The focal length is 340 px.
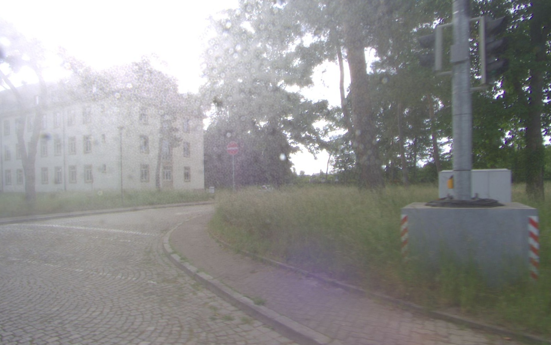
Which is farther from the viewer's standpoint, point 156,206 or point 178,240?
point 156,206

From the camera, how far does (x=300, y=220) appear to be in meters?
7.01

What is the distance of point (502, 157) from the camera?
1671 cm

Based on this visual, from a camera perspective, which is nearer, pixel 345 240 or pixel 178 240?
pixel 345 240

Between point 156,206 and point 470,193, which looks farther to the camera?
point 156,206

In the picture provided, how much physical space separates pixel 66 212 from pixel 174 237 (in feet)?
40.9

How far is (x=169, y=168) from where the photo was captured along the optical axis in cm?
4716

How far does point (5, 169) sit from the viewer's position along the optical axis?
161 ft

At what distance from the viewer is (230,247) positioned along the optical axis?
788 cm

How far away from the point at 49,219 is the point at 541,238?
18.9 meters

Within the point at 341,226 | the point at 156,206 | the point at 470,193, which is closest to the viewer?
the point at 470,193

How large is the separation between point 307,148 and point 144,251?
44.5 ft

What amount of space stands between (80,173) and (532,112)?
146ft

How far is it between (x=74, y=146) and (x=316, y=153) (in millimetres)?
36037

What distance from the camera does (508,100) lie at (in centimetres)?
1478

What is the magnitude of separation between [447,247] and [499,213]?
0.67 m

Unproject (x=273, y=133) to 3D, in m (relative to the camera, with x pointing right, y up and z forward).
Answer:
(-0.14, 2.23, 20.40)

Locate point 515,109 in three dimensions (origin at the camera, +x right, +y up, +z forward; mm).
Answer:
(9508, 2386, 14317)

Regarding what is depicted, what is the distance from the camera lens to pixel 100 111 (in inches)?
1597

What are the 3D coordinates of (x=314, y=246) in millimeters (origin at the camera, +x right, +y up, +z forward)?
(707, -1302, 6309)

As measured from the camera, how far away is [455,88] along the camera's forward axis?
16.0 ft

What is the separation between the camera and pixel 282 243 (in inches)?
259

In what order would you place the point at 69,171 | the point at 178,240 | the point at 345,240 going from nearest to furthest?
the point at 345,240 < the point at 178,240 < the point at 69,171
